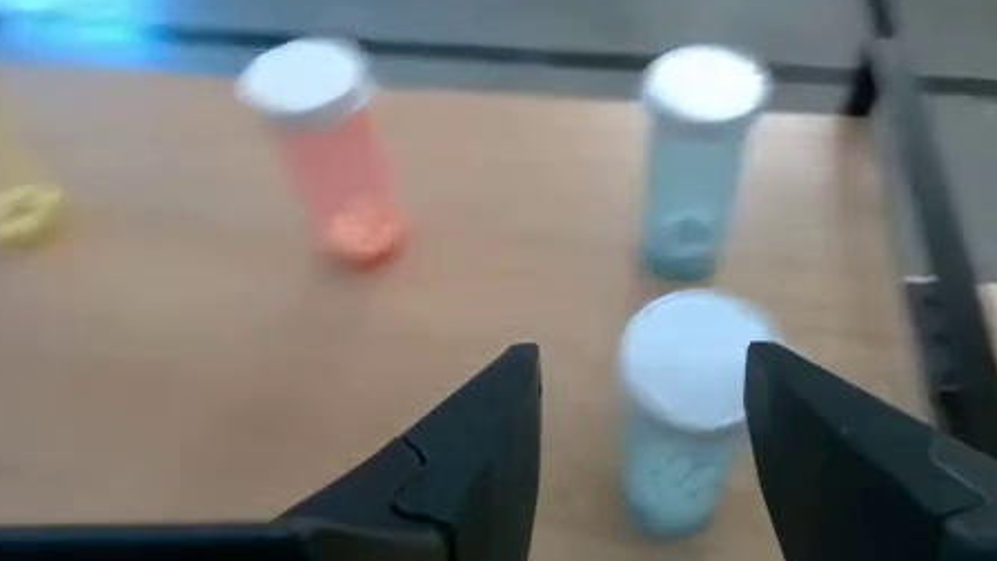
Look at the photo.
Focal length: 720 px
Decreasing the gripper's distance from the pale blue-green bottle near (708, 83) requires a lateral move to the right.
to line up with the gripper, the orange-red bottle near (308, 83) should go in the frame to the right.
